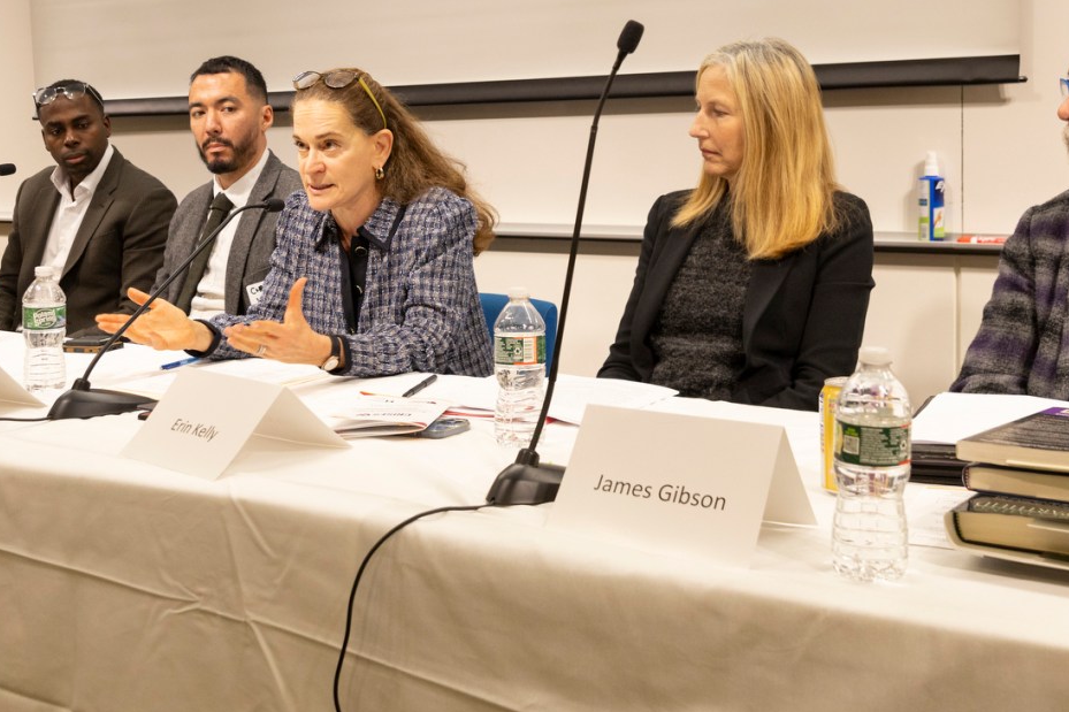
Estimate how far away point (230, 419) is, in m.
1.45
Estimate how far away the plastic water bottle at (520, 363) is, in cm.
158.4
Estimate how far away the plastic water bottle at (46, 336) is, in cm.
206.4
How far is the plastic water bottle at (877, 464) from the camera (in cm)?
102.0
